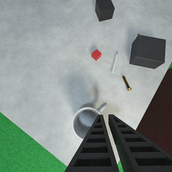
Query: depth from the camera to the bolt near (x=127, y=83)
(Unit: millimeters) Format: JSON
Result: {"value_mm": 370}
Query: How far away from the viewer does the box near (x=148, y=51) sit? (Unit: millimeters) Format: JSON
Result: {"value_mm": 351}
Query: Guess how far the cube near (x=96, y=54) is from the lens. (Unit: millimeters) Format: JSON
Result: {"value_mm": 381}
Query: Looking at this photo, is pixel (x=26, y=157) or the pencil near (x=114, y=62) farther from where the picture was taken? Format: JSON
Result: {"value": "pixel (x=26, y=157)"}
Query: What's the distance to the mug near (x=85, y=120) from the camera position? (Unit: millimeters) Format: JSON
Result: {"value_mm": 347}
